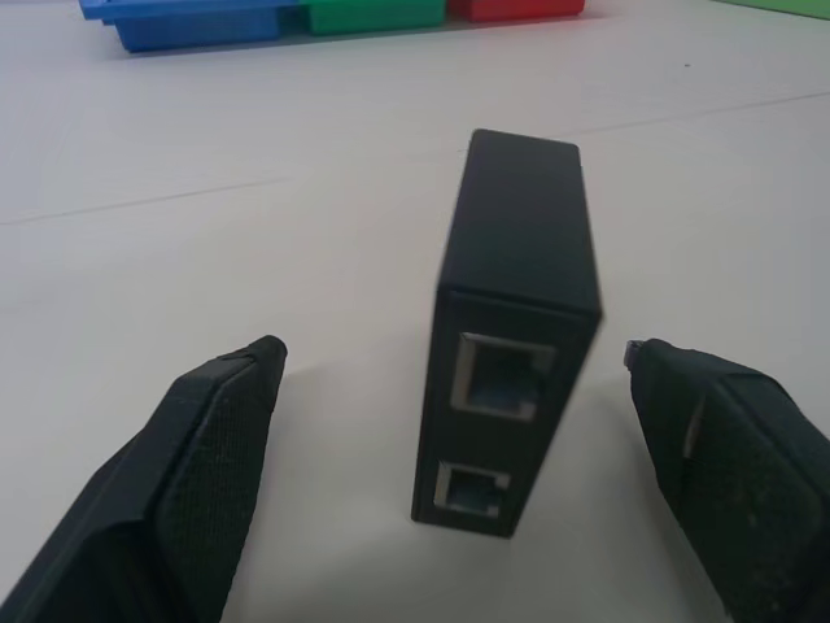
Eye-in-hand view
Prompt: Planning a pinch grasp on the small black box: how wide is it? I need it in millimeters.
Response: Approximately 20mm.

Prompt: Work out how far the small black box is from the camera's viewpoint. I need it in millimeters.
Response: The depth is 65mm.

